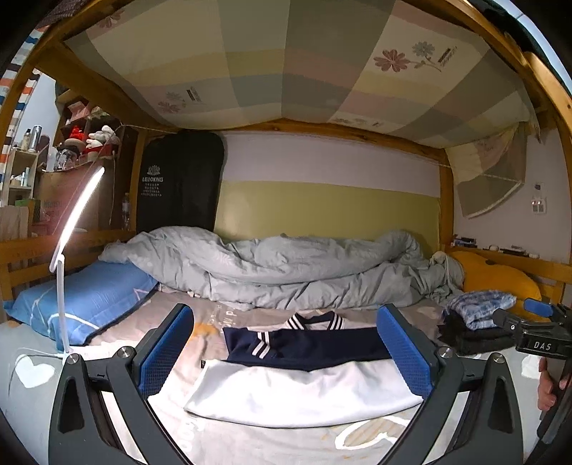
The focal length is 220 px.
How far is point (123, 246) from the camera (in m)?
0.762
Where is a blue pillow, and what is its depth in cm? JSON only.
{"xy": [104, 291], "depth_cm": 50.3}
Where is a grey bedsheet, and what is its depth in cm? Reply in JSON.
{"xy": [281, 272], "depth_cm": 81.2}
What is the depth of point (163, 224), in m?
1.101
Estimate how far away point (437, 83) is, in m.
0.443
